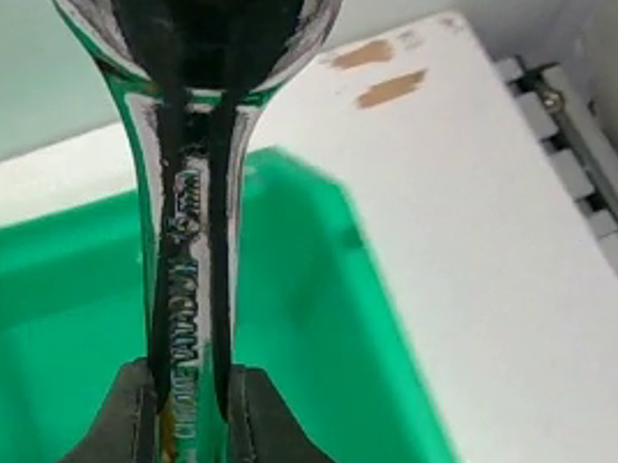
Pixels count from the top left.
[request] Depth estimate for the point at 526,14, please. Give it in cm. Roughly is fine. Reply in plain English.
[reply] By my estimate, the point at 526,14 is 42 centimeters from the camera.
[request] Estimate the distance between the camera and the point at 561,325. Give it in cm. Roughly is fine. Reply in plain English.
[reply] The point at 561,325 lies at roughly 34 centimeters from the camera.
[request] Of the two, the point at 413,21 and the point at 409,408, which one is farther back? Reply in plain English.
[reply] Of the point at 413,21 and the point at 409,408, the one sitting further away is the point at 413,21.
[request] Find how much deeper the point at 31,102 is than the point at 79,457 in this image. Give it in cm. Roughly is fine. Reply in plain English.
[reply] The depth gap between the point at 79,457 and the farther point at 31,102 is 21 centimeters.
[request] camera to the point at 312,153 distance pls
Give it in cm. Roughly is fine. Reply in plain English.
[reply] In camera coordinates, the point at 312,153 has a depth of 36 centimeters.
